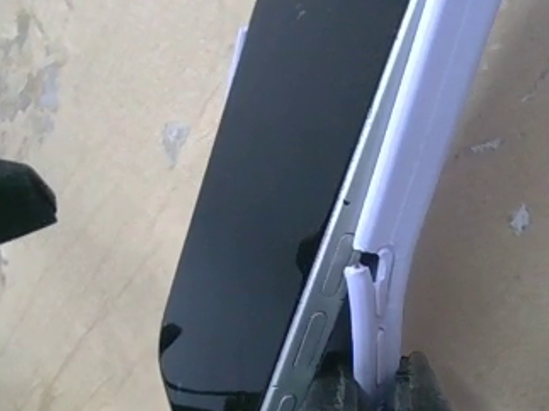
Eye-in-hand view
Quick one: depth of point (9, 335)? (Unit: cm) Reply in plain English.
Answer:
37.0 centimeters.
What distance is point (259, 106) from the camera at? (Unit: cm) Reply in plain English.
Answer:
About 16.1 centimeters from the camera.
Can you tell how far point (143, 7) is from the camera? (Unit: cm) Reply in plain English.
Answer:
I'd estimate 31.4 centimeters.
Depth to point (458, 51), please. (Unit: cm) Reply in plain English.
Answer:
Depth: 10.6 centimeters.
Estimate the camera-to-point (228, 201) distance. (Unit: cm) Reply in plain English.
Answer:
It's roughly 16.9 centimeters from the lens.
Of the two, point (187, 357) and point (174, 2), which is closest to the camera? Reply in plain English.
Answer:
I'd say point (187, 357).
